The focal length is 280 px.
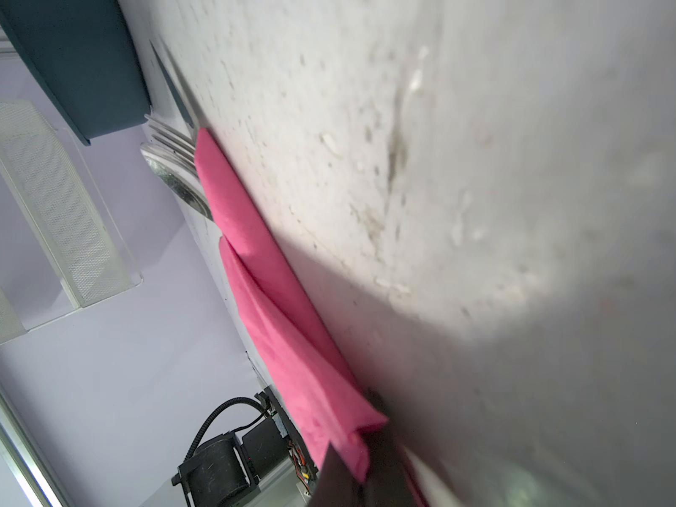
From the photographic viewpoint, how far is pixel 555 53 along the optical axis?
0.024 m

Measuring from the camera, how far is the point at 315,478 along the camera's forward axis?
399 mm

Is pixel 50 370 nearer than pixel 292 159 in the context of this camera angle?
No

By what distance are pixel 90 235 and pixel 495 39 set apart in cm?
75.3

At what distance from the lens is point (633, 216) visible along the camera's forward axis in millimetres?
24

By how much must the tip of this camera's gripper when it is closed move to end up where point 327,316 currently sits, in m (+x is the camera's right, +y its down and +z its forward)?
(-0.010, -0.027, 0.009)

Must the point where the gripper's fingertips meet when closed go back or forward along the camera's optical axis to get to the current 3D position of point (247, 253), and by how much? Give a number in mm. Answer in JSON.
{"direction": "forward", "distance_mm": 21}

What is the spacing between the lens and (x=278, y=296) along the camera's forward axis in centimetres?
11.2

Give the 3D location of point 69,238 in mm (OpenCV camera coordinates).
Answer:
(-510, -28, 582)

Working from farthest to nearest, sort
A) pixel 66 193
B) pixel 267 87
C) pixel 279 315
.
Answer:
1. pixel 66 193
2. pixel 279 315
3. pixel 267 87

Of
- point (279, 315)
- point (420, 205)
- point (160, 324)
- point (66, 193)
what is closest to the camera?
point (420, 205)

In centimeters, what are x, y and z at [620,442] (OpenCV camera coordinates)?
(3.5, 2.2, 3.3)

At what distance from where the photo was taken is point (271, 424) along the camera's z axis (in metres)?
0.442

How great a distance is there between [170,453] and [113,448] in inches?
4.42

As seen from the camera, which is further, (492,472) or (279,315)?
(279,315)

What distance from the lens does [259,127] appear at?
0.087 metres

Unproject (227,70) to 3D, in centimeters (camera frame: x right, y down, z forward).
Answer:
(-3.5, -5.4, 9.1)

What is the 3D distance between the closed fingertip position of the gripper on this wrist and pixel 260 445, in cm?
40.9

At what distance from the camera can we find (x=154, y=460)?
68.6 cm

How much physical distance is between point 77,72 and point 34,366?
627 millimetres

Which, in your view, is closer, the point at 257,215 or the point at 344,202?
the point at 344,202

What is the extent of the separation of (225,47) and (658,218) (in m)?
0.102

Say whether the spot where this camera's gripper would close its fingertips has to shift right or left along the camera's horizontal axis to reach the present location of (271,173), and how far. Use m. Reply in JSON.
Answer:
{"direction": "left", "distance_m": 0.027}

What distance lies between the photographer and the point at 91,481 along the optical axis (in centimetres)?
64.3

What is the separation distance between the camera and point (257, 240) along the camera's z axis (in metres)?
0.117

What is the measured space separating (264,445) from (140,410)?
0.412m

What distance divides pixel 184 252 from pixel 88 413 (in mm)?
352
